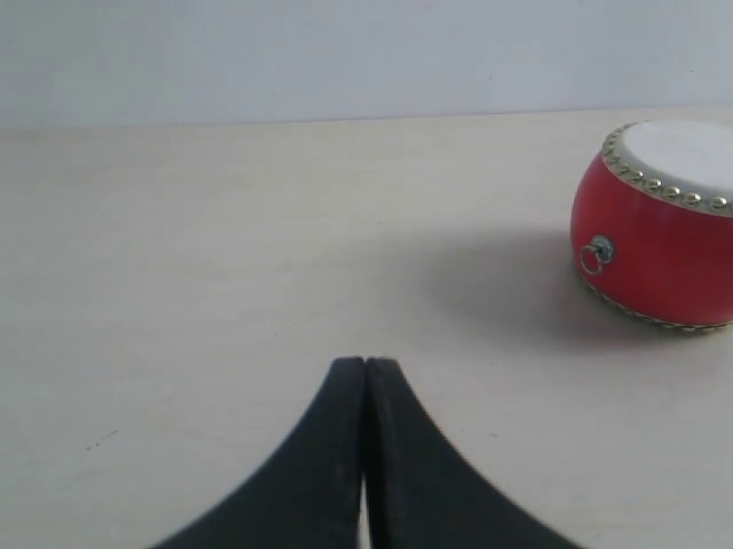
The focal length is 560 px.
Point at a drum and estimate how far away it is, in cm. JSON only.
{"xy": [659, 229], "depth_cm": 32.3}
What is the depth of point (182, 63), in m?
0.603
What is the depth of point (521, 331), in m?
0.366
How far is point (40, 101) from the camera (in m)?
0.611
